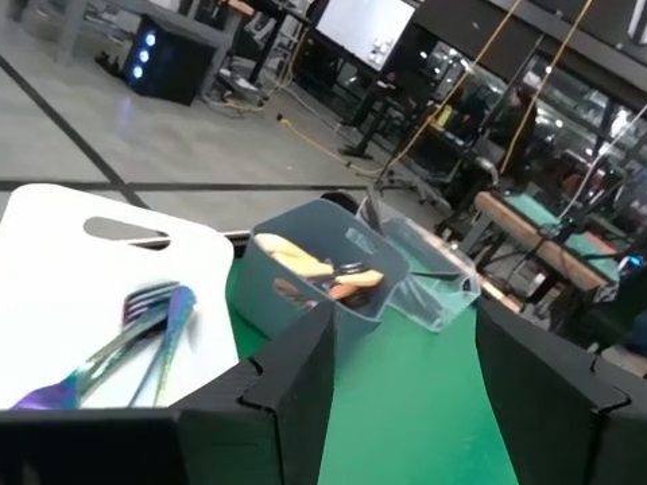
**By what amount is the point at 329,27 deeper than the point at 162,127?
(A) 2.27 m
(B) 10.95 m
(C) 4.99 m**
A

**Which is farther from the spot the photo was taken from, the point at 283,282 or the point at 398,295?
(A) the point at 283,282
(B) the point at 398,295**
B

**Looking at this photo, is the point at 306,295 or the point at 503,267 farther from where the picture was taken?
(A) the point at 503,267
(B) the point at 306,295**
A

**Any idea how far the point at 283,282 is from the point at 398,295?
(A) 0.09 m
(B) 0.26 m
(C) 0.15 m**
B

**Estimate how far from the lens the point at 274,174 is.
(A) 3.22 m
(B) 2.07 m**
A

